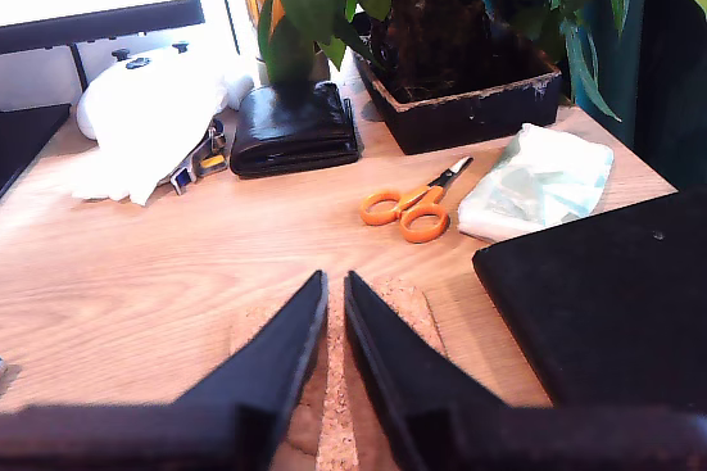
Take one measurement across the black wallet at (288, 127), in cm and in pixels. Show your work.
Physical size ≈ 9.0 cm
Edges: (234, 135), (351, 119)
Size in the image = sqrt((351 - 234)^2 + (135 - 119)^2) = 118 px
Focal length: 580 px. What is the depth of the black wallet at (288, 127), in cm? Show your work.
Depth = focal length * physical size / size in the image = 580 * 9.0 / 118 = 44.2 cm
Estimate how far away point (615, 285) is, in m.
0.27
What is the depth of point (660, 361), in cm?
23.0
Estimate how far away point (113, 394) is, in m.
0.28
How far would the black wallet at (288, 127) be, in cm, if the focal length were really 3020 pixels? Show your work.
Depth = focal length * physical size / size in the image = 3020 * 9.0 / 118 = 230.3 cm
